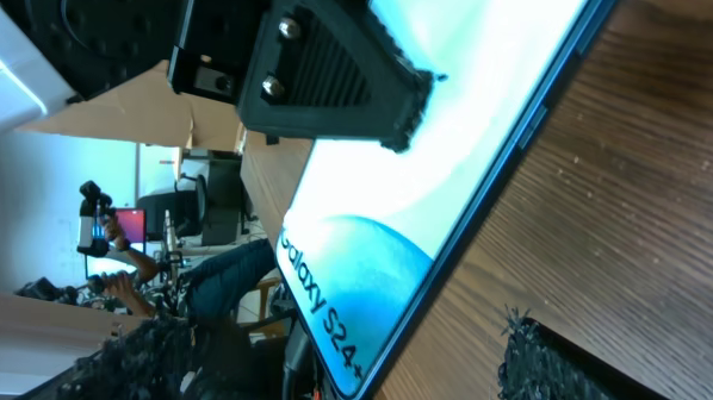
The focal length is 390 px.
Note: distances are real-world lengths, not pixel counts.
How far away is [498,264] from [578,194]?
67 millimetres

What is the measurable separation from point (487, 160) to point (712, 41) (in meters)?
0.148

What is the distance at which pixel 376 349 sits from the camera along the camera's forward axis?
0.107m

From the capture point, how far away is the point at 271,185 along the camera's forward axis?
672mm

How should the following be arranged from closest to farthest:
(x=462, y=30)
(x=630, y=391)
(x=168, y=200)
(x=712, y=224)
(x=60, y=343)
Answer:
1. (x=630, y=391)
2. (x=462, y=30)
3. (x=712, y=224)
4. (x=60, y=343)
5. (x=168, y=200)

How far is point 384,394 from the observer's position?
1.162 ft

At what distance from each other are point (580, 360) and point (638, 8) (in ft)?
0.604

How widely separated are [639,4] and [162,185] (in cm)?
391.0

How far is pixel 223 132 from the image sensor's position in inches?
32.76

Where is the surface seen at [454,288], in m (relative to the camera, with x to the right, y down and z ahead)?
(0.071, 0.064, 0.280)

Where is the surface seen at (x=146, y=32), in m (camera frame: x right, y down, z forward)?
(-0.100, -0.080, 0.181)

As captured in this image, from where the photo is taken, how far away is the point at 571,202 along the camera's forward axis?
206 millimetres

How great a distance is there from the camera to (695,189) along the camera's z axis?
0.526ft

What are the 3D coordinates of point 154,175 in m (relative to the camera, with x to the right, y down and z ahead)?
(-1.872, -0.227, 3.545)

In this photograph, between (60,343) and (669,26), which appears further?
(60,343)

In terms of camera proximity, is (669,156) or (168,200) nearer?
(669,156)

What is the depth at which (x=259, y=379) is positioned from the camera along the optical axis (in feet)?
1.200

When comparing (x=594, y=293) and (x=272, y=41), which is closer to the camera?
(x=272, y=41)

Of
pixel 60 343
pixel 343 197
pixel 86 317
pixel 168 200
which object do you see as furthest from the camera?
pixel 168 200

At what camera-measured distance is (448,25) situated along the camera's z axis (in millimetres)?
93

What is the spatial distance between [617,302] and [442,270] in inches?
5.55

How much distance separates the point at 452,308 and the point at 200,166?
350.4cm

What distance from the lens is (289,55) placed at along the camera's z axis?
0.129m
